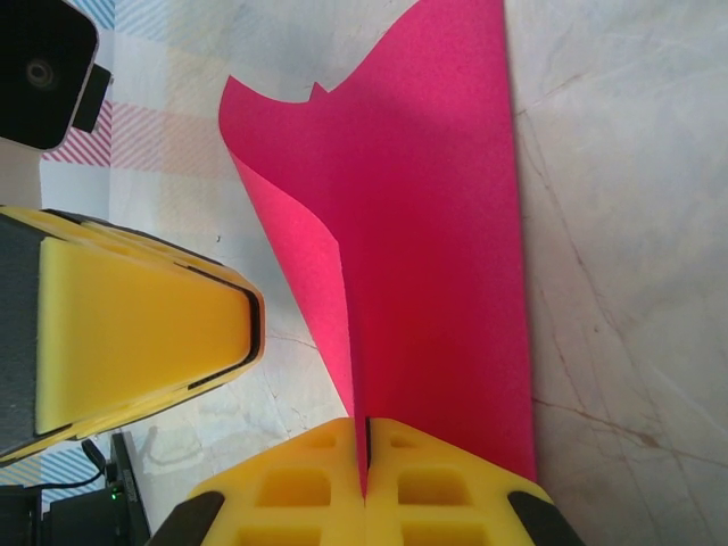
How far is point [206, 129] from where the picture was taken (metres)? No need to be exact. ~0.23 metres
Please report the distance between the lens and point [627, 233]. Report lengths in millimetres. ~67 millimetres
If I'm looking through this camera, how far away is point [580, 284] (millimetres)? ~74 millimetres
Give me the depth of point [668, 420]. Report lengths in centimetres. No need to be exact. ~6 centimetres
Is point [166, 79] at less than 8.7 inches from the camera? no
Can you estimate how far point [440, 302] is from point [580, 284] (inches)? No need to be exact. ~1 inch
